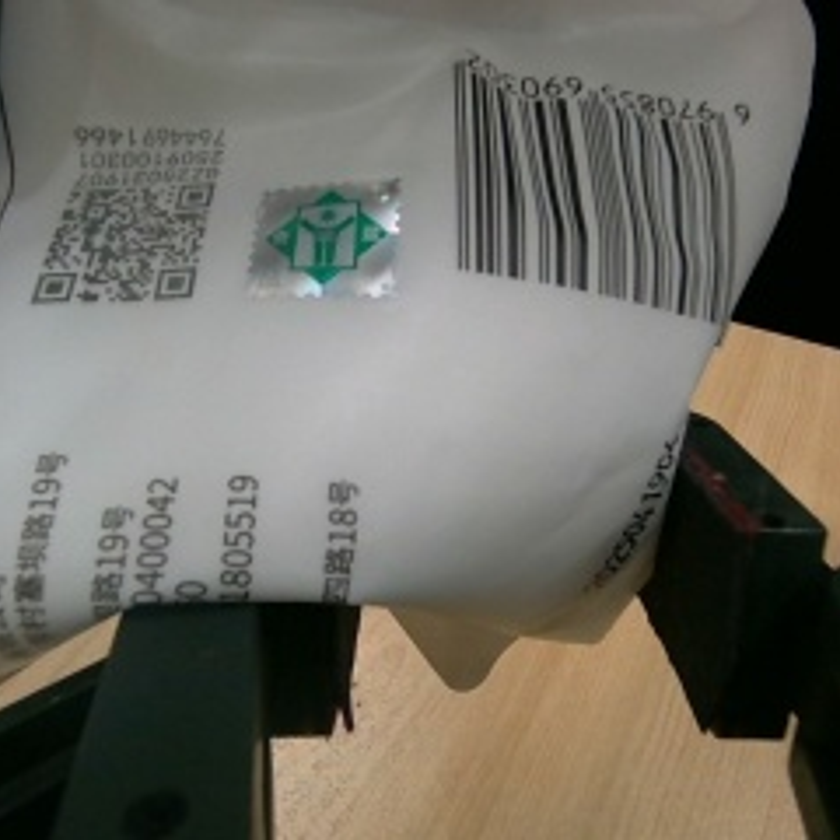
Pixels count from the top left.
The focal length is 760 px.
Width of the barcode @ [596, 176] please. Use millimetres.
29 millimeters.
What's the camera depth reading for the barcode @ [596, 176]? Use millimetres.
76 millimeters.
